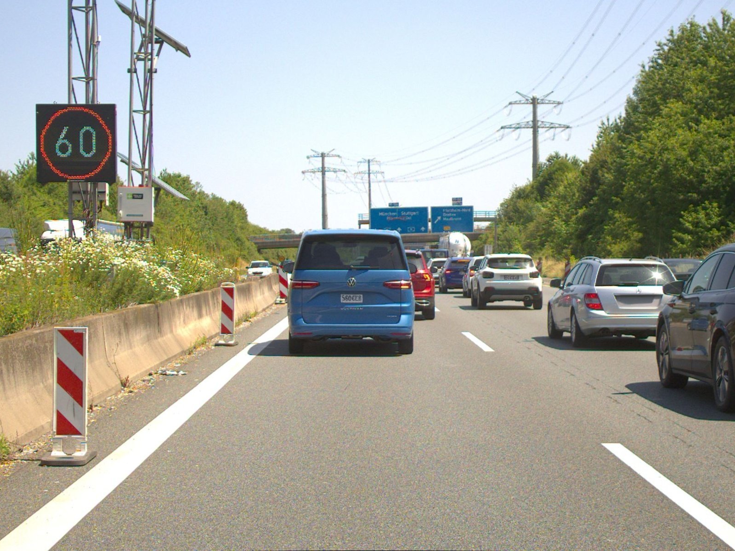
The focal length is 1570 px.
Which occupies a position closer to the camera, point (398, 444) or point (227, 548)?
point (227, 548)

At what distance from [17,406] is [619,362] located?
37.2ft

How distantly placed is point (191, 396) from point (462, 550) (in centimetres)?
861

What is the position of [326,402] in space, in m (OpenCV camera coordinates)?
(-0.41, 1.26, 15.76)

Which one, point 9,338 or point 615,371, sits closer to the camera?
point 9,338

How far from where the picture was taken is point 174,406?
49.9 ft

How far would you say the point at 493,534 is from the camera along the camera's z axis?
8564 millimetres

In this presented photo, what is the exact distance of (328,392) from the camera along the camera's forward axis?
1694cm

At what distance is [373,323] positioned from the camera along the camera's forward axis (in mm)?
22872

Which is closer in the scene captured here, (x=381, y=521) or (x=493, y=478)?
(x=381, y=521)

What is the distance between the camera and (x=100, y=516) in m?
9.00

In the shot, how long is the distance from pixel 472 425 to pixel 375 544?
564cm

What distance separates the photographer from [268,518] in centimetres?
900

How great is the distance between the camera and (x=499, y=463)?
449 inches

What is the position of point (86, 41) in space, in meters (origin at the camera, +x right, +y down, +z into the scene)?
(-4.02, -3.33, 22.48)

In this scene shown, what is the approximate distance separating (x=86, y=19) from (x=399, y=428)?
11088mm

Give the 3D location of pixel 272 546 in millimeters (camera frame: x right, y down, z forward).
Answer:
(-489, 1390, 8124)

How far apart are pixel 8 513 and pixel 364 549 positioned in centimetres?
226

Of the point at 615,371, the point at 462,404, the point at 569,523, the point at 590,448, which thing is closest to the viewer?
the point at 569,523

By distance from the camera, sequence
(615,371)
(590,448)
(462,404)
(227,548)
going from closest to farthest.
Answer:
(227,548), (590,448), (462,404), (615,371)

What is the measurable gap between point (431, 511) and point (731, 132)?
71144 millimetres

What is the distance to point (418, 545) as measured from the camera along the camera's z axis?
817 centimetres

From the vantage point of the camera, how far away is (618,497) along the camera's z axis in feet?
32.1
